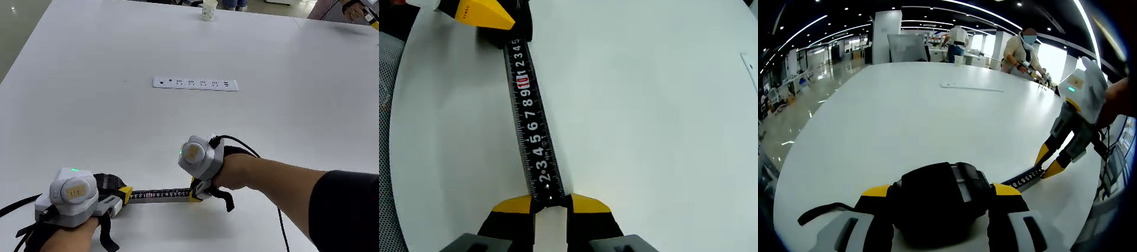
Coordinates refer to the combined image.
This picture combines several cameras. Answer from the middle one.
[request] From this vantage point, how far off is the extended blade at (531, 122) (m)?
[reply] Roughly 0.124 meters
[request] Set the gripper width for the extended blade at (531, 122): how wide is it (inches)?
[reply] Roughly 0.9 inches
